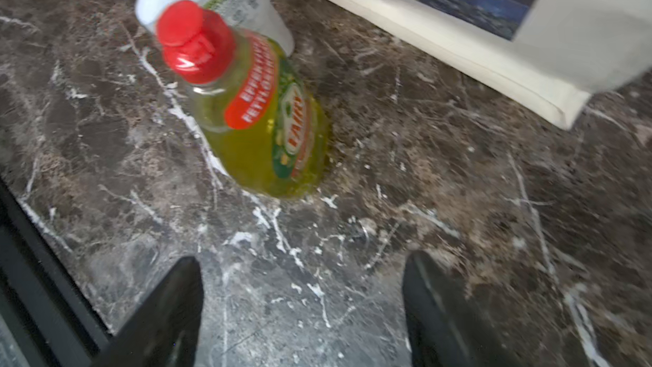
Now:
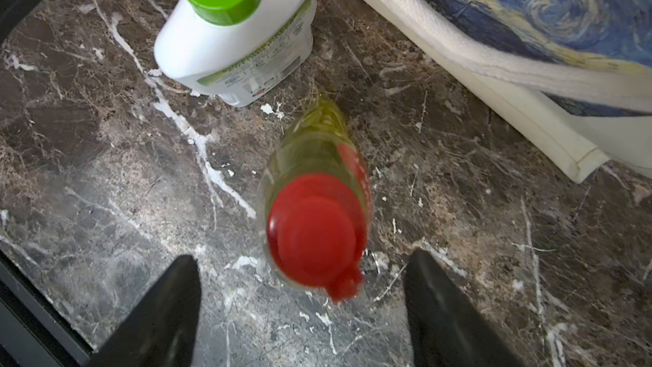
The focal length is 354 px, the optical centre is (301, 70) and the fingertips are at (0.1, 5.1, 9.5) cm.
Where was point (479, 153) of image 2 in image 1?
[456, 114]
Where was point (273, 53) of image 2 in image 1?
[235, 19]
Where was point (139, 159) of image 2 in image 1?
[156, 155]
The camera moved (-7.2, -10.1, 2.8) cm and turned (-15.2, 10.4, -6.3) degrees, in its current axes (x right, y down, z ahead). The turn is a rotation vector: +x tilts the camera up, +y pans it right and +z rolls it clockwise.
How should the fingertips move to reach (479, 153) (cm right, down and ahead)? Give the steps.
Match in image 1: (456, 114)
Lens distortion: small
With the camera's turn undone = (456, 114) rotated by (15.2, -10.4, 6.3) degrees = (384, 32)
Parallax in y = 32 - 153 = -121 px
Pixels from centre = 32 - 70 = -38 px
Depth = (focal length * move down - pixels from centre * move ahead) / parallax = (354 * (-10.1) - (-38) * 2.8) / (-121) = (-3575.4 - (-106.4)) / (-121) = -3469 / (-121) = 28.7 cm
Right of the camera ~ 14.4 cm
Down from the camera ~ 6.3 cm
From the fingertips = (right, down, depth) - fingertips = (14.4, 6.3, 28.7) - (0.1, 5.1, 9.5) = (14.3, 1.2, 19.2) cm
Between the fingers? no
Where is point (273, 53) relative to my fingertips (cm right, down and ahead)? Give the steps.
Match in image 1: (235, 19)
Lens distortion: small
With the camera's turn undone = (235, 19) rotated by (15.2, -10.4, 6.3) degrees = (169, -101)
Parallax in y = -101 - 53 = -154 px
Pixels from centre = -101 - 70 = -171 px
Depth = (focal length * move down - pixels from centre * move ahead) / parallax = (354 * (-10.1) - (-171) * 2.8) / (-154) = (-3575.4 - (-478.8)) / (-154) = -3096.6 / (-154) = 20.1 cm
Right of the camera = (x - centre x) * depth / focal length = (273 - 301) * 20.1 / 354 = -1.6 cm
Down from the camera = (y - centre y) * depth / focal length = (53 - 70) * 20.1 / 354 = -1.0 cm
From the fingertips = (right, down, depth) - fingertips = (-1.6, -1.0, 20.1) - (0.1, 5.1, 9.5) = (-1.7, -6.1, 10.6) cm
Between the fingers? no
